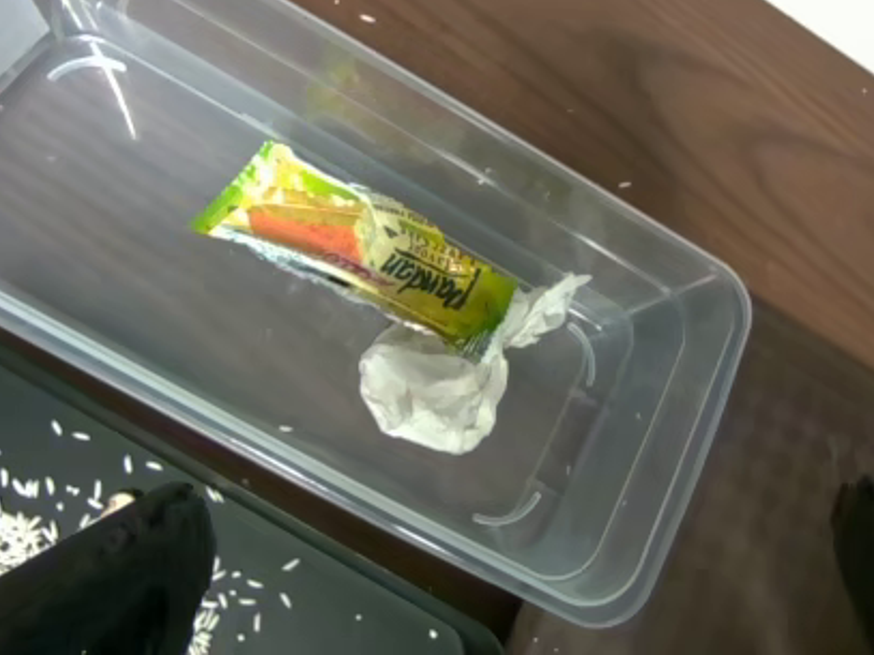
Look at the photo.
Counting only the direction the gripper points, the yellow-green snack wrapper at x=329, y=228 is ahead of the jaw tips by 207 mm.
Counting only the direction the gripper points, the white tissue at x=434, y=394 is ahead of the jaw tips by 163 mm.
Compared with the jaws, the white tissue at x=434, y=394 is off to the left.
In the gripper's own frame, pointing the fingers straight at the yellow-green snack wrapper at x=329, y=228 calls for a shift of 81 mm left and 44 mm down.
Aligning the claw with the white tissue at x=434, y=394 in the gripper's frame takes 33 mm left and 99 mm down.
